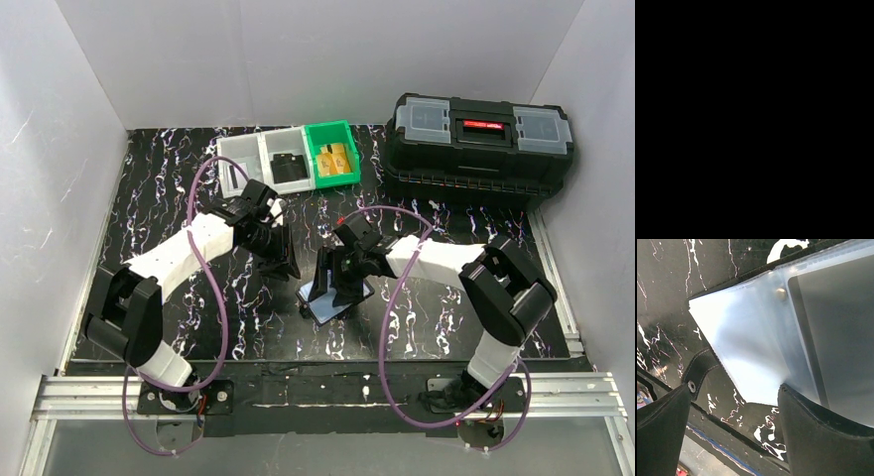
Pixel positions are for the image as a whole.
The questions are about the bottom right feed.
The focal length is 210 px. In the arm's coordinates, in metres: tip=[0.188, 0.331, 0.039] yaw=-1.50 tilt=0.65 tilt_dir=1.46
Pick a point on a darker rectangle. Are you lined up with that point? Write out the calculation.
Darker rectangle: at (872, 328)
Going straight down, the gripper lands at: (747, 372)
Error right in the image ≈ 0.060 m
Error up in the image ≈ 0.065 m
Image right, in the arm's axes = (cos(yaw), sin(yaw)) = (cos(-1.50), sin(-1.50)) = (0.071, -0.997)
Image up, in the arm's axes = (-sin(yaw), cos(yaw)) = (0.997, 0.071)
Move = error right * image right + error up * image up = 0.060 * (0.071, -0.997) + 0.065 * (0.997, 0.071) = (0.069, -0.055) m
Target = tip + move = (0.188, 0.331) + (0.069, -0.055) = (0.257, 0.276) m
Distance to move = sqrt(0.069^2 + (-0.055)^2) = 0.088 m
Lined up (within 0.02 m)? 0.088 >= 0.02, so no
